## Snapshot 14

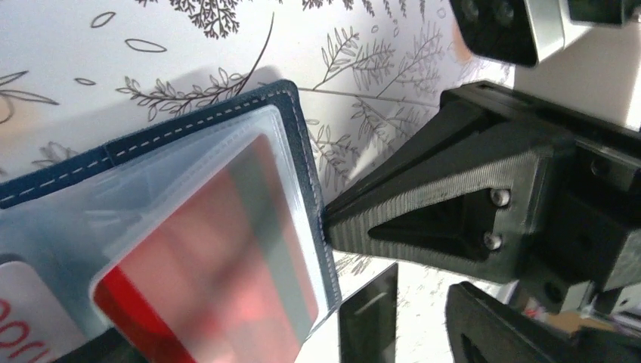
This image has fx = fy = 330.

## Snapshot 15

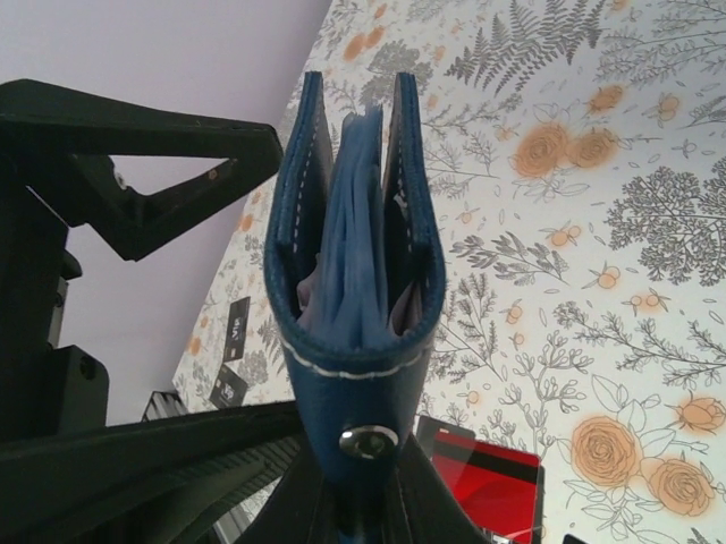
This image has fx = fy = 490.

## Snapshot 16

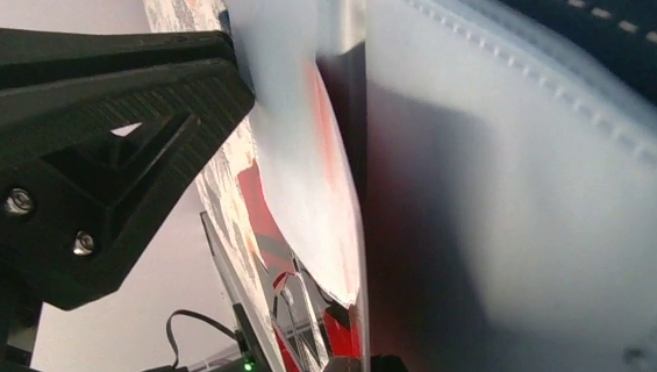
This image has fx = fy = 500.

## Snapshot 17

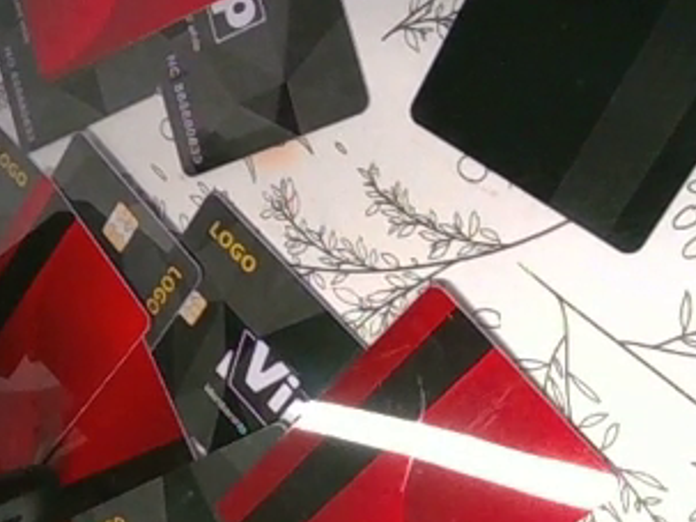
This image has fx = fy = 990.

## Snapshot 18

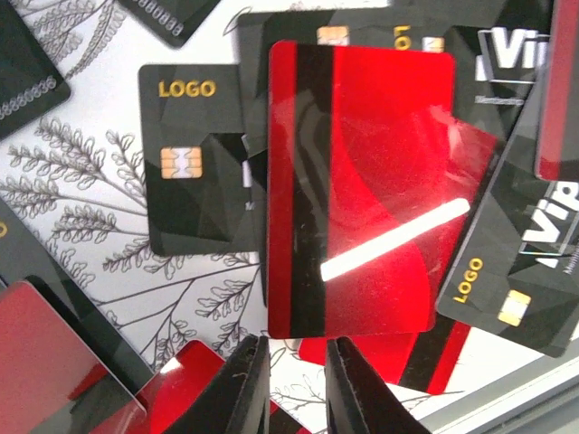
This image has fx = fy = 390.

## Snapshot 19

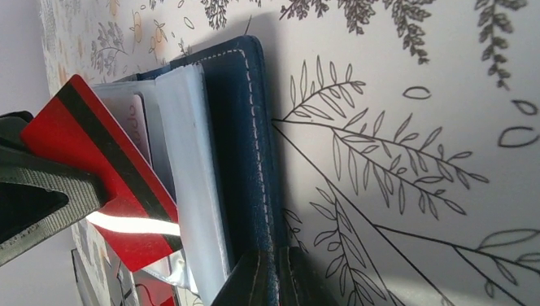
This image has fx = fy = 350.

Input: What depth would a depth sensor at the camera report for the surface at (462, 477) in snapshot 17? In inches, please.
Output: That's 8.3 inches.
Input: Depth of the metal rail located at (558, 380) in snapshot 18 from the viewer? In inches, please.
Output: It's 5.3 inches away.
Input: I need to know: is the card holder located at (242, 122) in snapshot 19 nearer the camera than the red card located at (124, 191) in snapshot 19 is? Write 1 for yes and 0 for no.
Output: 1
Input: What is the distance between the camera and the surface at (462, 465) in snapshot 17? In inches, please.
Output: It's about 8.3 inches away.
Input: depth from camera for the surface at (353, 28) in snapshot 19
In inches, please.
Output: It's about 2.7 inches away.
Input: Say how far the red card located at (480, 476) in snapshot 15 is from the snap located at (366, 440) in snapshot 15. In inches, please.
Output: 12.4 inches or so.
